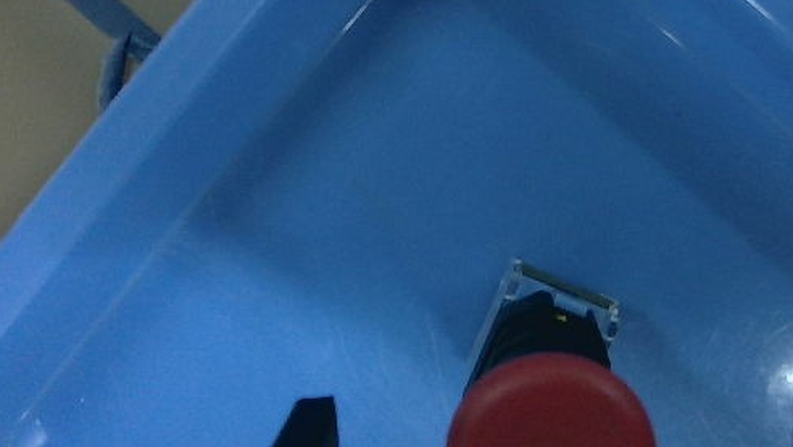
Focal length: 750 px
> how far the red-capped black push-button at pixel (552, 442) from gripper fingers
0.022m
